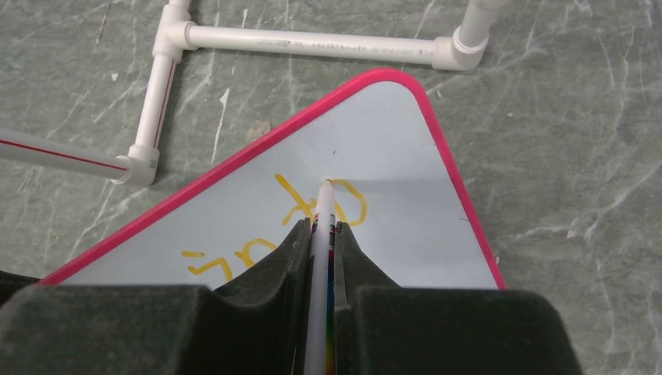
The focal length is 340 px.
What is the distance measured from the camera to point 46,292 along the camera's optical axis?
3.5cm

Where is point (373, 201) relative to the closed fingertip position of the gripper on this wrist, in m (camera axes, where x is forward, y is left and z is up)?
(0.047, -0.027, 0.010)

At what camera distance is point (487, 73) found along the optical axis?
368mm

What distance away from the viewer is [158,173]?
430 millimetres

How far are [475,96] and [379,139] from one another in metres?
0.24

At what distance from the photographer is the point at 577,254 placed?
32.5cm

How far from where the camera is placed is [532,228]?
336mm

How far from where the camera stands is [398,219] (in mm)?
202

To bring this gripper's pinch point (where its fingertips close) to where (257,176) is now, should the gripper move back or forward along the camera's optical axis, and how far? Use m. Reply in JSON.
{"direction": "forward", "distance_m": 0.034}

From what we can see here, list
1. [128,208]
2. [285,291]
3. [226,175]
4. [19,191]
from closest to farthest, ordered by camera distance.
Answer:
[285,291] < [226,175] < [128,208] < [19,191]

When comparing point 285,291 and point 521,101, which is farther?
point 521,101

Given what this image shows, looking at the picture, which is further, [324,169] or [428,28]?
[428,28]

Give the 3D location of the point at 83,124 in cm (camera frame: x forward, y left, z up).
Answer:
(46.6, 35.2, 8.5)

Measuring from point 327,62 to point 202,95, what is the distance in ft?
0.55

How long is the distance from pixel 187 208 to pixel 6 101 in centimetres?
53.9

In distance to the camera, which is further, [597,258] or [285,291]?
[597,258]

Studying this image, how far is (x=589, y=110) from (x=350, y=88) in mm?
306

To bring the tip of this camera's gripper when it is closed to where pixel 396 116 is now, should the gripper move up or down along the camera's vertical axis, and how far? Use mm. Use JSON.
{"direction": "up", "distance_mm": 55}

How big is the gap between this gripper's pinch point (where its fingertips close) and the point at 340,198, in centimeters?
4.7

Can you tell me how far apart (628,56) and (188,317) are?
0.46m

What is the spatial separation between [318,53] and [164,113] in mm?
210

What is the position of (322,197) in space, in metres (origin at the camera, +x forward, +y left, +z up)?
(0.165, 0.007, -0.005)

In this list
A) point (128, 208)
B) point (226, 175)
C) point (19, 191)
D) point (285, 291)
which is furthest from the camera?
point (19, 191)

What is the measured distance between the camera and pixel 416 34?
39.1cm

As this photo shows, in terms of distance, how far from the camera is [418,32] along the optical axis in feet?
1.28

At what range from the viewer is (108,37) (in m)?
0.48

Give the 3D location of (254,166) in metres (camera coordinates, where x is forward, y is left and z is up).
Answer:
(0.180, 0.044, 0.011)
